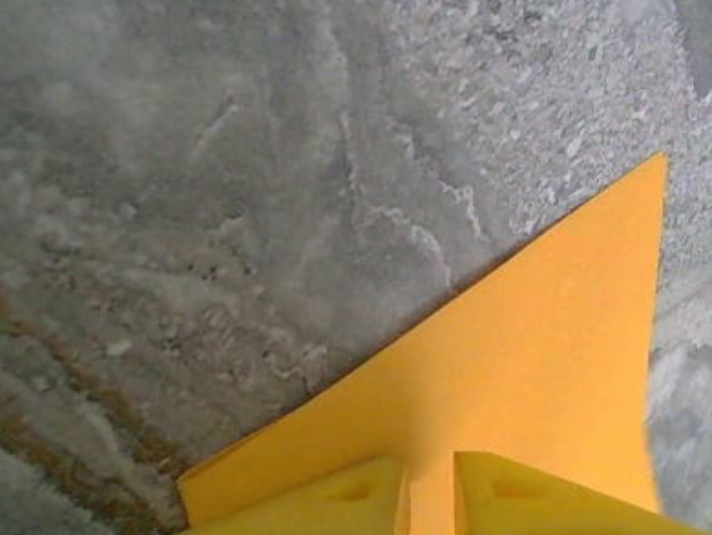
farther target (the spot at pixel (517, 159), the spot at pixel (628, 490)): the spot at pixel (628, 490)
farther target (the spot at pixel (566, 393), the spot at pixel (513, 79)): the spot at pixel (566, 393)
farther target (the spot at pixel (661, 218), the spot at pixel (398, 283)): the spot at pixel (661, 218)
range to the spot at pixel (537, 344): 0.11 m
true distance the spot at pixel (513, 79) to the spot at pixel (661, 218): 0.06 m
